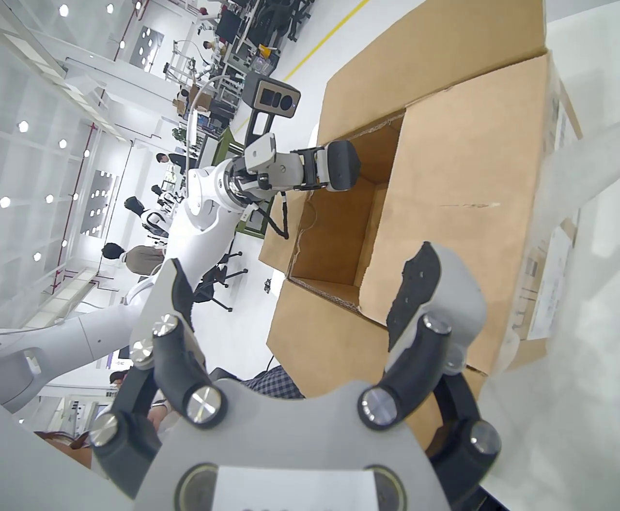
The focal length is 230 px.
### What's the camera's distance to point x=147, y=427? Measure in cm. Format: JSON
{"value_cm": 6.6}

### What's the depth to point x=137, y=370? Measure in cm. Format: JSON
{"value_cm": 7.4}

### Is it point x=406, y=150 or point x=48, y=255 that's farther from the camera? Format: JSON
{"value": "point x=48, y=255"}

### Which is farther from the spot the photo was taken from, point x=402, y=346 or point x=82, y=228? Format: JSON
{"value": "point x=82, y=228"}

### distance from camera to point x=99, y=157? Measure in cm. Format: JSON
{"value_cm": 538.2}

